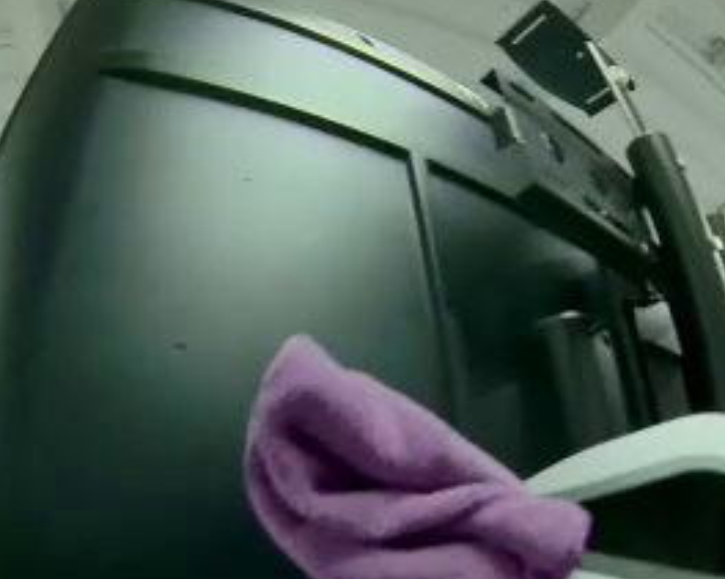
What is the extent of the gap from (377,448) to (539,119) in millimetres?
315

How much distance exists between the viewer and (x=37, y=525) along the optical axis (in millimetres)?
122

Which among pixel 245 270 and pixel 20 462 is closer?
pixel 20 462

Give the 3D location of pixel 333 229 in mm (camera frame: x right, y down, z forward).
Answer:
(-18, -40, 277)

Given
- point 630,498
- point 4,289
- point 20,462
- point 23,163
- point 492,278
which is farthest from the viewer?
point 492,278

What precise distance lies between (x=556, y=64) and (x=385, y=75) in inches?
17.44

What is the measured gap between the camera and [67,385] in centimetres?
15.8

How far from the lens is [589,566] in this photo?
92 millimetres

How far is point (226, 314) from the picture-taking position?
0.213 meters

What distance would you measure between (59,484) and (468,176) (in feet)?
1.288

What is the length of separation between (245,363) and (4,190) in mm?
166

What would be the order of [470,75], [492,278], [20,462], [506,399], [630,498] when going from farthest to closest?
[470,75], [492,278], [506,399], [20,462], [630,498]

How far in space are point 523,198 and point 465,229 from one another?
3.17 inches

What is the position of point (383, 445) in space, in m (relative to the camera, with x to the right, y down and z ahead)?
(0.006, 0.040, 0.102)

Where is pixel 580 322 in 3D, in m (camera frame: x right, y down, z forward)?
(0.192, 0.021, 0.351)

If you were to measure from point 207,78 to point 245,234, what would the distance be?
5.41 inches

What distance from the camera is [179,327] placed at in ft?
0.644

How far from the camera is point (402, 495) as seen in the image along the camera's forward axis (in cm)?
10.2

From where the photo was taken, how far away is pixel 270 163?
27.9 cm

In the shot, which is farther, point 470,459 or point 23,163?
point 23,163

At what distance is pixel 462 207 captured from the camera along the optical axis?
36.7 cm

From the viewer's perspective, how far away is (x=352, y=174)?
313mm
